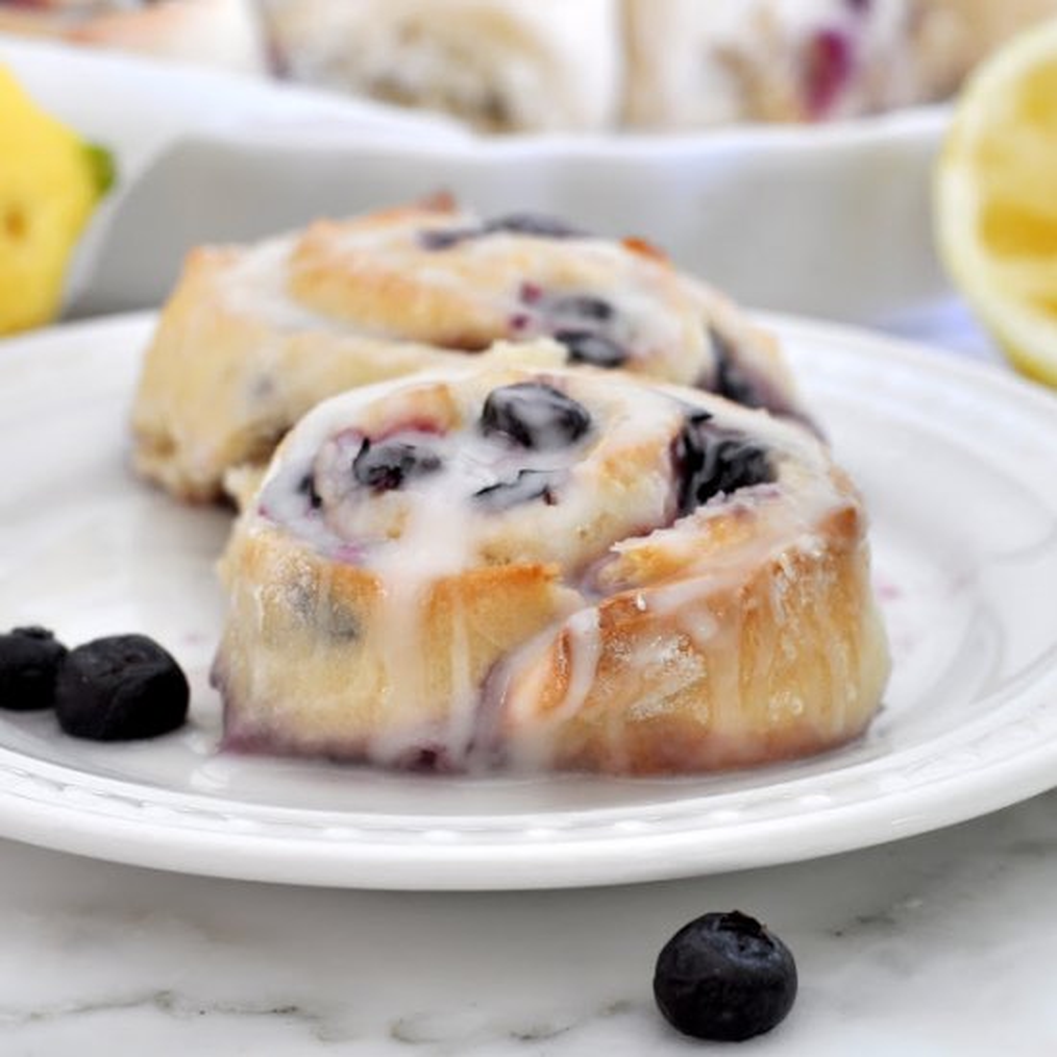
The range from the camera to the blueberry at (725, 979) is 29.1cm.
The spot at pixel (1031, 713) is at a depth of 32.7cm.
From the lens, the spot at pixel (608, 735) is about 32.9cm away.
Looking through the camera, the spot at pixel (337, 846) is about 29.5cm away.
